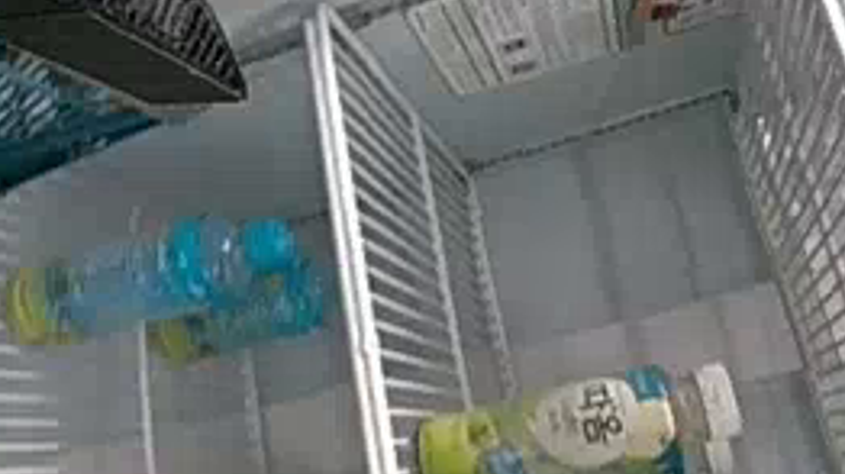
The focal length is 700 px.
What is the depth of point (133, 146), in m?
0.565
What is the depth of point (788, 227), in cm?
58.8
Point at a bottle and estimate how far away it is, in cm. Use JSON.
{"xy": [140, 282], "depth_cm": 45.8}
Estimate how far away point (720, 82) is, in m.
0.658
